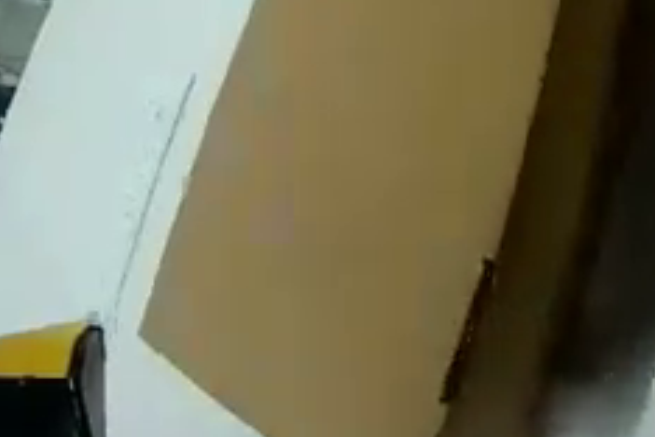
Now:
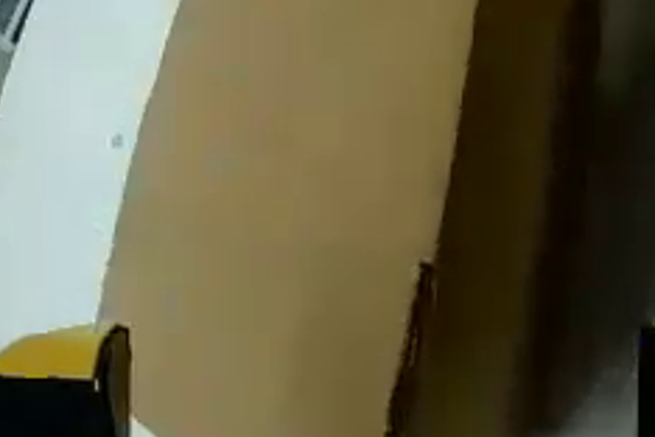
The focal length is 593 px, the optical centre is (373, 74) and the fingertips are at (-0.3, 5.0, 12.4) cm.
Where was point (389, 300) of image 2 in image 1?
[446, 287]
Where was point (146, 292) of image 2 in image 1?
[207, 264]
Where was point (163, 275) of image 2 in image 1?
[231, 254]
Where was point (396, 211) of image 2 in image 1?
[459, 212]
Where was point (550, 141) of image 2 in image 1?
[593, 146]
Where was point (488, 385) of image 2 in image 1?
[515, 366]
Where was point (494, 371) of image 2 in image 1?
[521, 354]
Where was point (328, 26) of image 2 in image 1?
[413, 47]
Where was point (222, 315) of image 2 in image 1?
[292, 292]
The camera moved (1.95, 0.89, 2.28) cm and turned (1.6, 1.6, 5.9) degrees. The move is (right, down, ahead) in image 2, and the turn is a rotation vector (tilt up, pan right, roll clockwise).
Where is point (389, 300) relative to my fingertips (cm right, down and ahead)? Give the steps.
In image 1: (446, 287)
Lens distortion: too large to triangulate
Estimated depth ≈ 12.2 cm
Right of the camera ≈ 0.3 cm
Down from the camera ≈ 4.9 cm
From the fingertips = (right, down, depth) - fingertips = (0.3, 4.9, 12.2) - (-0.3, 5.0, 12.4) = (0.6, -0.1, -0.2) cm
Would closing now pinch that exact spot? yes
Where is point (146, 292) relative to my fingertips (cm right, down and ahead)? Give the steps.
In image 1: (207, 264)
Lens distortion: too large to triangulate
Estimated depth ≈ 18.4 cm
Right of the camera ≈ -7.8 cm
Down from the camera ≈ 7.5 cm
From the fingertips = (right, down, depth) - fingertips = (-7.8, 7.5, 18.4) - (-0.3, 5.0, 12.4) = (-7.5, 2.5, 6.0) cm
Would closing now pinch that exact spot? no
